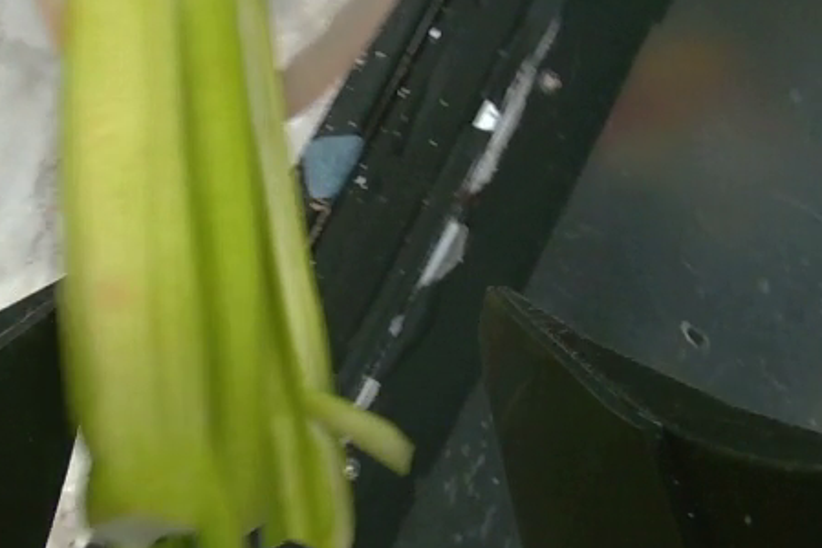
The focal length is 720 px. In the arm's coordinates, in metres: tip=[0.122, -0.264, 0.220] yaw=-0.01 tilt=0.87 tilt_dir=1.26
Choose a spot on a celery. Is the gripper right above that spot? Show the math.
Celery: at (213, 424)
Spot straight below the gripper: (283, 304)
Offset right in the image ≈ -0.021 m
Offset up in the image ≈ -0.013 m
Image right, in the arm's axes = (cos(yaw), sin(yaw)) = (cos(-0.01), sin(-0.01)) = (1.000, -0.010)
Image up, in the arm's axes = (-sin(yaw), cos(yaw)) = (0.010, 1.000)
Move = offset right × image right + offset up × image up = -0.021 × (1.000, -0.010) + (-0.013) × (0.010, 1.000) = (-0.021, -0.013) m
Goal = tip + move = (0.122, -0.264) + (-0.021, -0.013) = (0.101, -0.277) m
Length of the move = √((-0.021)² + (-0.013)²) = 0.025 m
Lined up (within 0.02 m)? 0.025 ≥ 0.02, so no
